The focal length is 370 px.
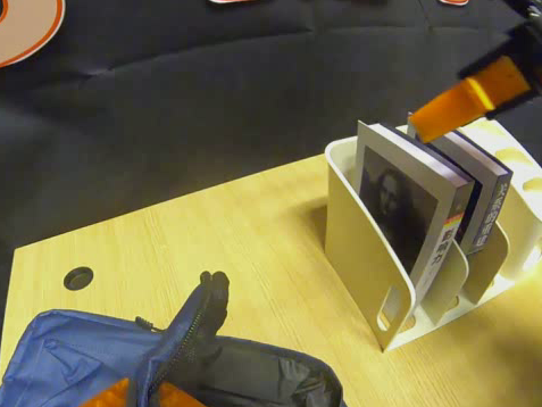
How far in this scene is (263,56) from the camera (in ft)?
1.847

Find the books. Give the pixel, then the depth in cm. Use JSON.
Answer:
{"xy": [417, 204], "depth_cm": 39.1}

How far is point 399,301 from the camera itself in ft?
1.305

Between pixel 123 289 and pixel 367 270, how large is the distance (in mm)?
381

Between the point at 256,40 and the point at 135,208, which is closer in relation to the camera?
the point at 256,40

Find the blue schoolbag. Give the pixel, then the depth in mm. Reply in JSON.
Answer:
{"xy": [76, 357], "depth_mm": 316}

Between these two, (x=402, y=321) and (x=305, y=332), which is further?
(x=305, y=332)

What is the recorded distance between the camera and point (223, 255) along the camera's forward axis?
1.981 feet

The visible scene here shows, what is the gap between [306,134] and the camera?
742 millimetres

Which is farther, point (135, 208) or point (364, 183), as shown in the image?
point (135, 208)

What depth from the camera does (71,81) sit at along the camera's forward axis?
445 mm

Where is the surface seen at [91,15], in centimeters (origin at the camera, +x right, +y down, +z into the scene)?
(-20.7, -29.5, 38.4)

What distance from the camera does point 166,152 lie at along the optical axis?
24.62 inches

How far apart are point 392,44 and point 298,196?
0.414 meters

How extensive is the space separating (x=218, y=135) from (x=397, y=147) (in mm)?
353

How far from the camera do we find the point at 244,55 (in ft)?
1.794

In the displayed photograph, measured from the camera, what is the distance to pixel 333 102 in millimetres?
708

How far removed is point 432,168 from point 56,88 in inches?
19.82

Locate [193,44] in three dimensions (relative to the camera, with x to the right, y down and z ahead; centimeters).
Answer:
(-9.5, -27.1, 49.5)
